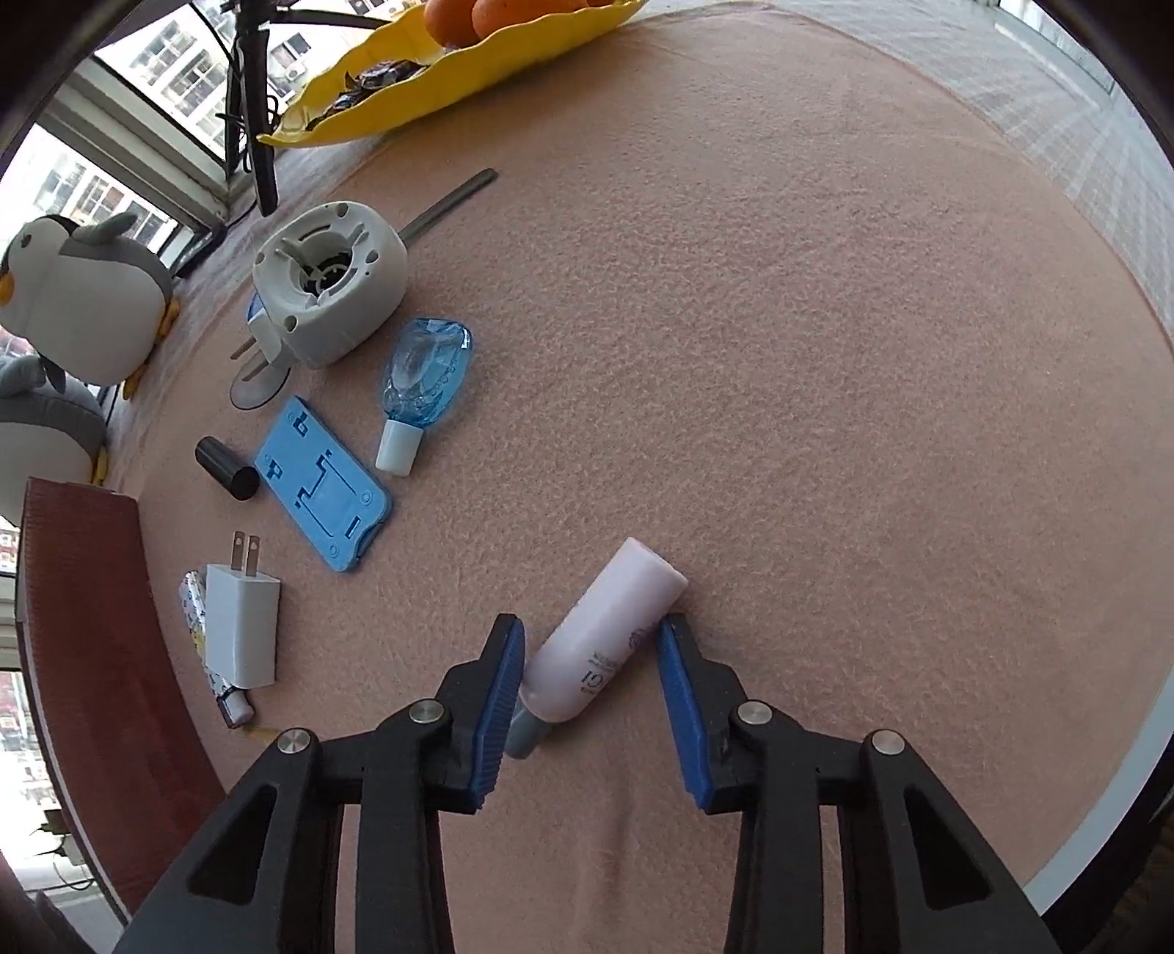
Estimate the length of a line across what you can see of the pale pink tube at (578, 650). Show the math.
Actual span ≈ 2.0 cm
Edge pixels: (554, 631), (612, 678)
Span in pixels = √((612 − 554)² + (678 − 631)²) = 75 px
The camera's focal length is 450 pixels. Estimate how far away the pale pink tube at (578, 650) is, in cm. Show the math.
Depth = focal length × actual span ÷ span in pixels = 450 × 2.0 ÷ 75 = 12.0 cm
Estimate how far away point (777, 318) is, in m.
0.13
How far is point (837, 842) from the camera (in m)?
0.10
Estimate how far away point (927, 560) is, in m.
0.11
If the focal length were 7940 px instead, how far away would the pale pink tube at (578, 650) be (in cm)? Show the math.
Depth = focal length × actual span ÷ span in pixels = 7940 × 2.0 ÷ 75 = 211.7 cm
